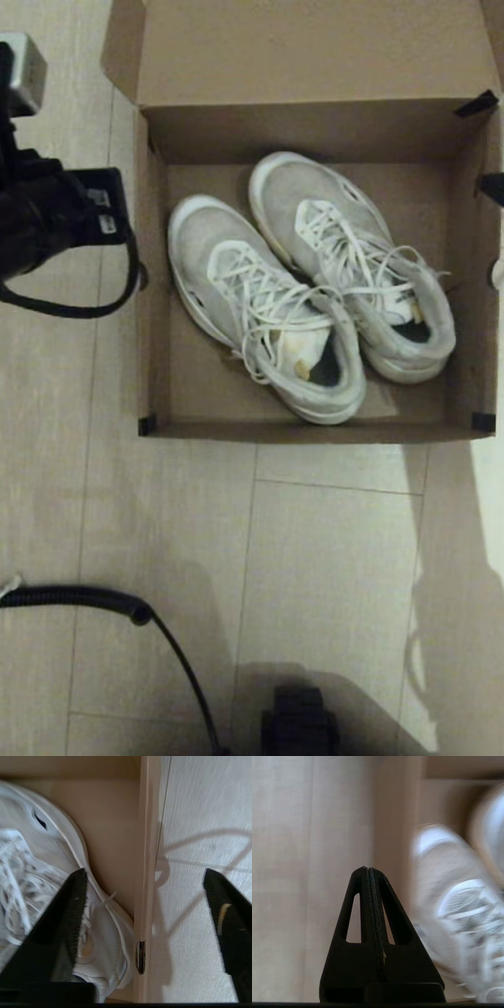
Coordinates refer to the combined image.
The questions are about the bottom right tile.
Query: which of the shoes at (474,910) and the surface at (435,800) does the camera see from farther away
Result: That would be the surface at (435,800).
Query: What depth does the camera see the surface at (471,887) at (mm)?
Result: The camera is 248 millimetres from the surface at (471,887).
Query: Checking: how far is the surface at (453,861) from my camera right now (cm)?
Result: It's 24.2 centimetres away.
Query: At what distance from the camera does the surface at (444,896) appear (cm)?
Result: The depth is 24.6 centimetres.
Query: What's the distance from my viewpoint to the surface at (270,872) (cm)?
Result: 26.3 centimetres, roughly.
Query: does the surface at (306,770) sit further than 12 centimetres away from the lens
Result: Yes
